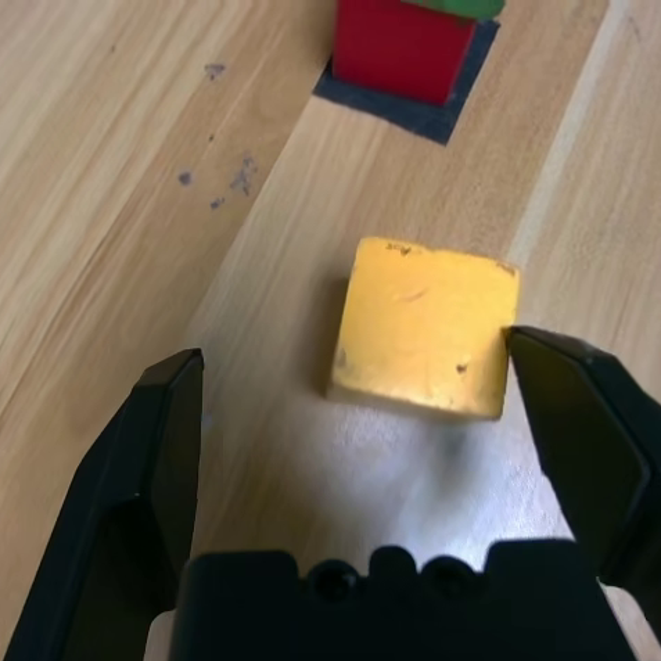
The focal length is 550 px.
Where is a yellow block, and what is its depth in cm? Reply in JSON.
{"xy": [430, 312], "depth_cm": 12.9}
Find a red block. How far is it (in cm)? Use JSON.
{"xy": [402, 49], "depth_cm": 16.5}
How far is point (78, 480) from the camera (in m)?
0.081
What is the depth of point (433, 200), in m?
0.177
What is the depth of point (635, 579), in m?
0.084
